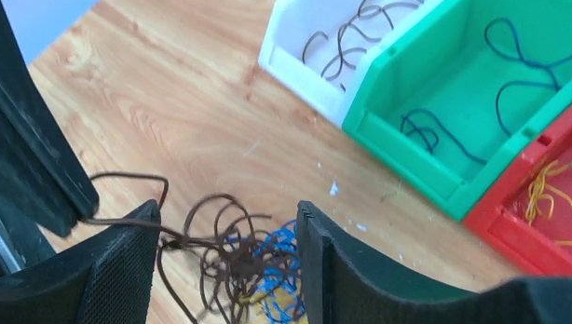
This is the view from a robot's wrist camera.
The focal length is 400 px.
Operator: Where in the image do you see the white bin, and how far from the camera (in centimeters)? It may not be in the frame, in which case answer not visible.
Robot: column 292, row 33, 40cm
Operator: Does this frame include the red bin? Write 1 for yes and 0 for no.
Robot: 1
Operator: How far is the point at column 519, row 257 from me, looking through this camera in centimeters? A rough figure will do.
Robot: Around 28cm.
